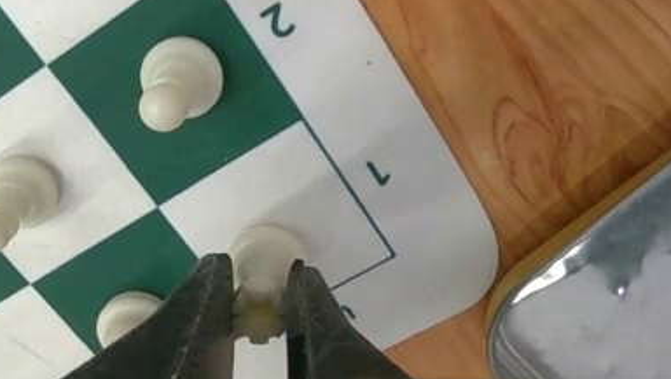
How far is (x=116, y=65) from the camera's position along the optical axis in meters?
0.146

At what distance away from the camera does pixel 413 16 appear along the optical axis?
144 millimetres

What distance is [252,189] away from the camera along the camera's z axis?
6.21 inches

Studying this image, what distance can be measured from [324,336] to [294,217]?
6.3 centimetres

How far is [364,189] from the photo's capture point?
0.158 metres

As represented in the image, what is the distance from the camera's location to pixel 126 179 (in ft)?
0.512

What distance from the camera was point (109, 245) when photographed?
163mm

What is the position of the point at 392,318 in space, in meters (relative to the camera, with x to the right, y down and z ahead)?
(0.013, 0.029, 0.173)

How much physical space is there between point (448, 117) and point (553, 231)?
1.41 inches

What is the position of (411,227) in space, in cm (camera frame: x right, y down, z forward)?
(1.6, 0.8, 16.3)

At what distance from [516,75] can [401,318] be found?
2.37 inches

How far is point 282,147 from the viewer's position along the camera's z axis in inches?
6.06

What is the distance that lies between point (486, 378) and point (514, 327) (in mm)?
17

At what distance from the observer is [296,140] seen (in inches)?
6.04

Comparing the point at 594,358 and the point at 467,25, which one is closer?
the point at 467,25

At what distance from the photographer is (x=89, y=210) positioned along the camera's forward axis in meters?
0.159

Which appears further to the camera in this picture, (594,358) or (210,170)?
(594,358)

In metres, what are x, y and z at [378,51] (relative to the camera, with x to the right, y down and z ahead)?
(0.008, -0.027, 0.146)

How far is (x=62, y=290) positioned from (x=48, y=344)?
0.016m

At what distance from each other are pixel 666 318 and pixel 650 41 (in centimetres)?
6.4

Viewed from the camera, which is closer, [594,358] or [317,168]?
[317,168]
